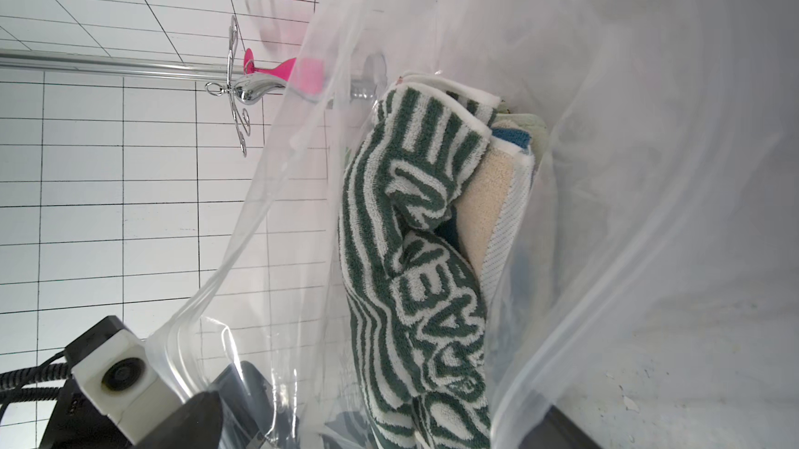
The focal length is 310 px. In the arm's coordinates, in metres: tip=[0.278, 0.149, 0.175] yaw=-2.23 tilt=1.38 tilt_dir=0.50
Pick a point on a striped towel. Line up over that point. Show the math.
Striped towel: at (416, 303)
Going straight down, the gripper lands at: (751, 360)
Offset right in the picture ≈ -0.108 m
Offset up in the picture ≈ -0.001 m
Picture right, in the arm's axes = (cos(yaw), sin(yaw)) = (cos(-2.23), sin(-2.23)) = (-0.612, -0.790)
Picture up, in the arm's axes = (-sin(yaw), cos(yaw)) = (0.790, -0.612)
Move = offset right × picture right + offset up × picture up = -0.108 × (-0.612, -0.790) + (-0.001) × (0.790, -0.612) = (0.065, 0.086) m
Target = tip + move = (0.278, 0.149) + (0.065, 0.086) = (0.343, 0.235) m
Distance to move = √(0.065² + 0.086²) = 0.108 m
Already lined up (within 0.02 m)? 0.108 ≥ 0.02, so no
